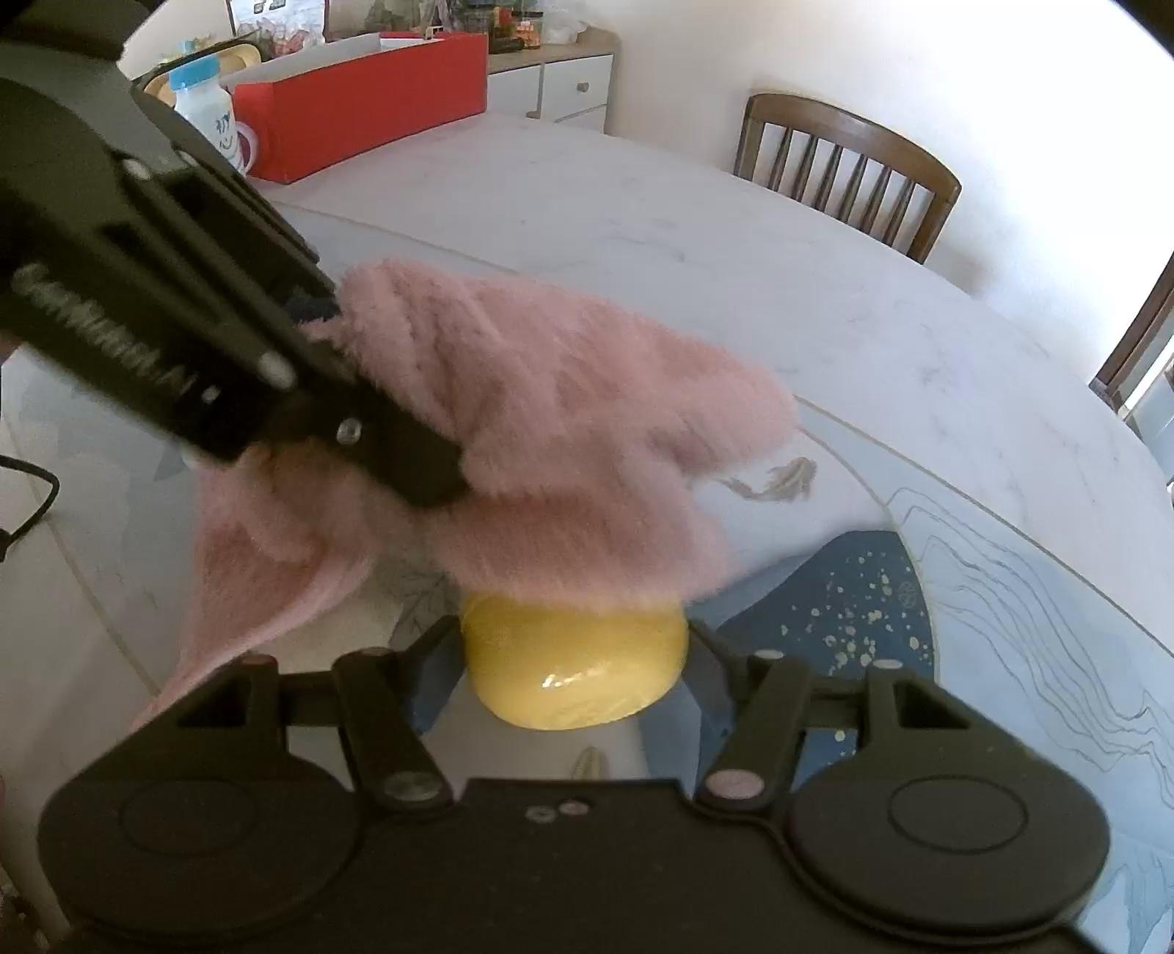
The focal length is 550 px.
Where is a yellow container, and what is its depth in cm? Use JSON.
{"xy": [580, 676], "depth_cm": 11.5}
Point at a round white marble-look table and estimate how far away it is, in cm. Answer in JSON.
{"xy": [734, 243], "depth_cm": 36.7}
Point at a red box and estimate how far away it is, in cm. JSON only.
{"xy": [367, 96], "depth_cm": 40.5}
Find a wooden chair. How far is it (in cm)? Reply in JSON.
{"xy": [854, 128], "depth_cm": 74.8}
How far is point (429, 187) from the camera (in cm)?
39.0
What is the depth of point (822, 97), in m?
0.77
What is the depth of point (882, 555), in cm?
21.3
